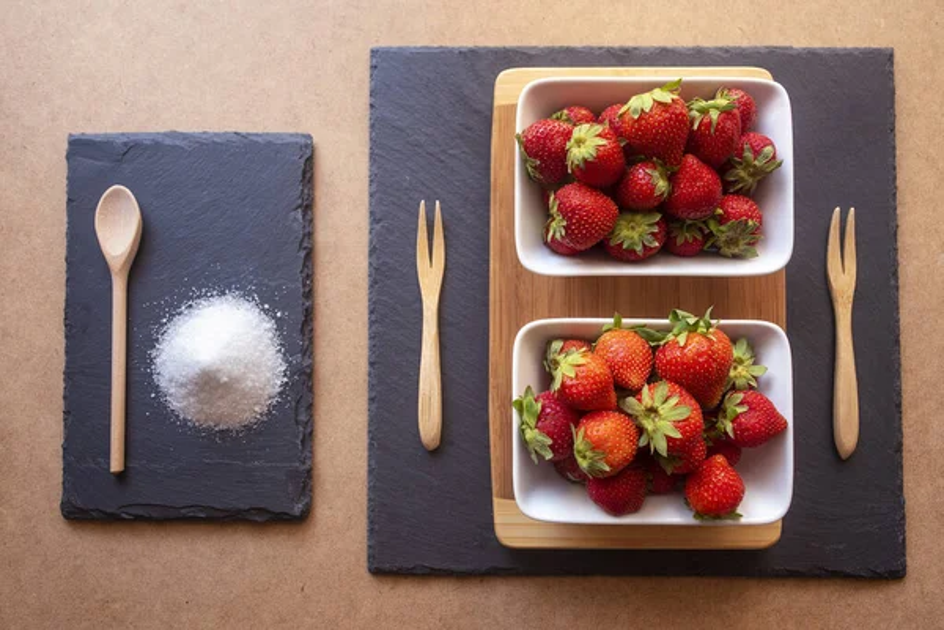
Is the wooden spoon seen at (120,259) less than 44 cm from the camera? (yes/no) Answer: no
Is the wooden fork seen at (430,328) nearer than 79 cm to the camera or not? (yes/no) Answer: yes
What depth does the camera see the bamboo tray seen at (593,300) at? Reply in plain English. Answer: Around 60.9 cm.
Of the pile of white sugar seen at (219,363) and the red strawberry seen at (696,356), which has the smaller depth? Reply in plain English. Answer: It's the red strawberry.
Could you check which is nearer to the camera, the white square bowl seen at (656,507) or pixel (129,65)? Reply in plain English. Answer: The white square bowl seen at (656,507) is closest.
